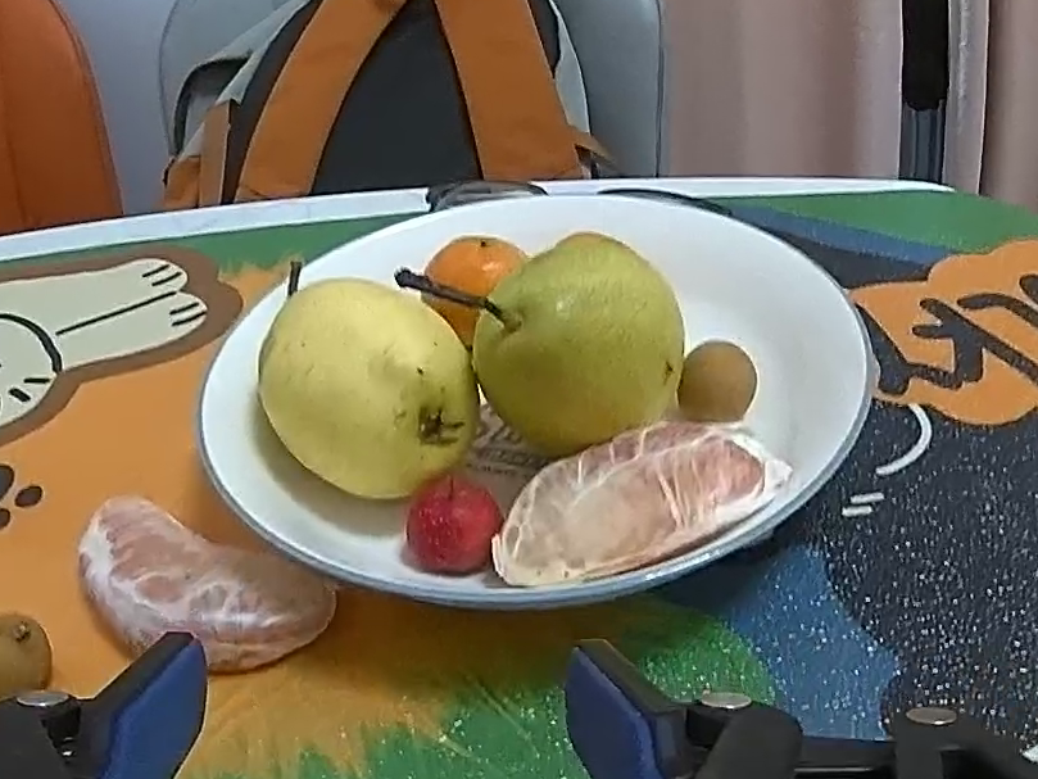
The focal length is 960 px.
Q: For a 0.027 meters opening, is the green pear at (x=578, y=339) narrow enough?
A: no
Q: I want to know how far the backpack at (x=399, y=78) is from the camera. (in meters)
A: roughly 0.700 meters
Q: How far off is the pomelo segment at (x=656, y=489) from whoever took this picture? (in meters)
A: roughly 0.236 meters
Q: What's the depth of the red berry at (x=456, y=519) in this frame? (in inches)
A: roughly 9.9 inches
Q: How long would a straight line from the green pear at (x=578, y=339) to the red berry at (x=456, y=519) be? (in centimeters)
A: roughly 5.7 centimeters
